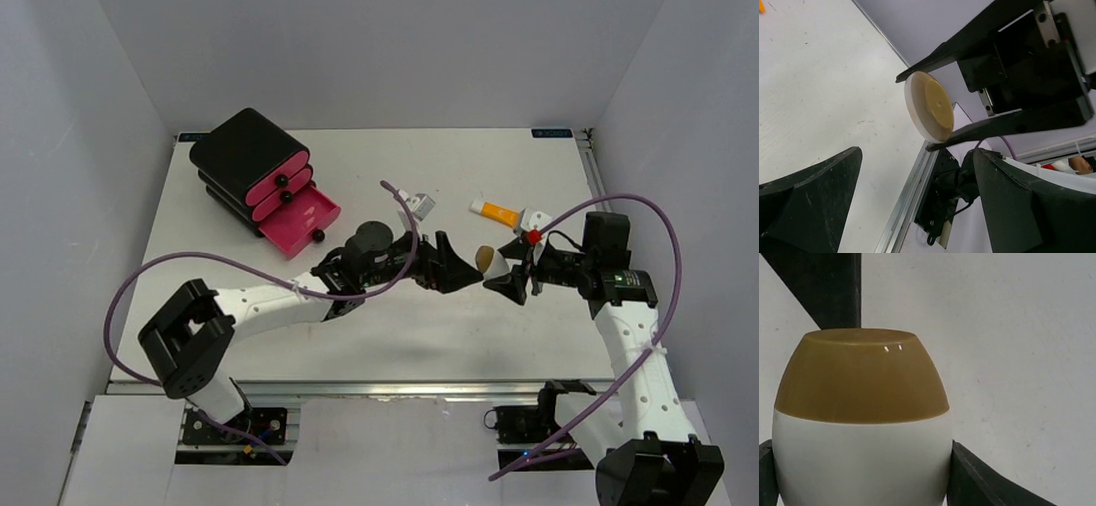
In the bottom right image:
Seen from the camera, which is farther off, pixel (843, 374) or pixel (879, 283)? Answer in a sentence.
It's pixel (879, 283).
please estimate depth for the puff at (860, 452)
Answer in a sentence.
The puff at (860, 452) sits about 11.0 cm away.
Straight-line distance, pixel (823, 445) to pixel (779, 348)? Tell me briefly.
About 27.9 cm apart.
